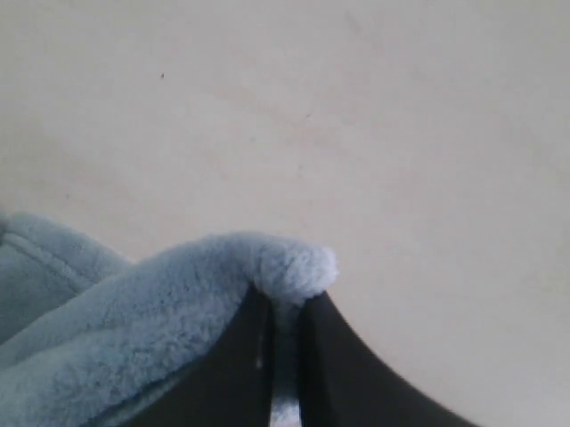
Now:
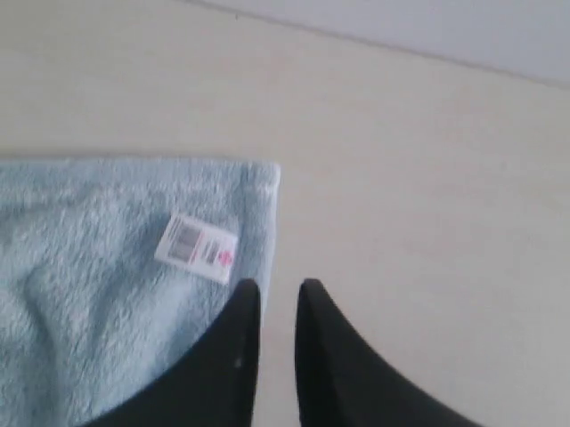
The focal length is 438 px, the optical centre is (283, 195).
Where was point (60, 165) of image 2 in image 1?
out of view
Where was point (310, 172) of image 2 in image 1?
out of view
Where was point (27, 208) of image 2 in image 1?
out of view
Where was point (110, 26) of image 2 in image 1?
out of view
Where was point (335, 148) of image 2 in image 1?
out of view
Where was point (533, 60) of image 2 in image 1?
out of view
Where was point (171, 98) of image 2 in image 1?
out of view
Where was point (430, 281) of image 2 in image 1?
out of view
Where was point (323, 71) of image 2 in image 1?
out of view
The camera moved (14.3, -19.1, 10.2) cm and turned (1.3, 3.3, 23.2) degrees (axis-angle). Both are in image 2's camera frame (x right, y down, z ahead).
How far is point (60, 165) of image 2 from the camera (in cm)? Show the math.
In image 1: out of view, so can't triangulate
Depth by eye ≈ 26.3 cm
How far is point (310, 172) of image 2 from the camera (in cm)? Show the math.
In image 1: out of view, so can't triangulate
Depth by eye ≈ 29.4 cm
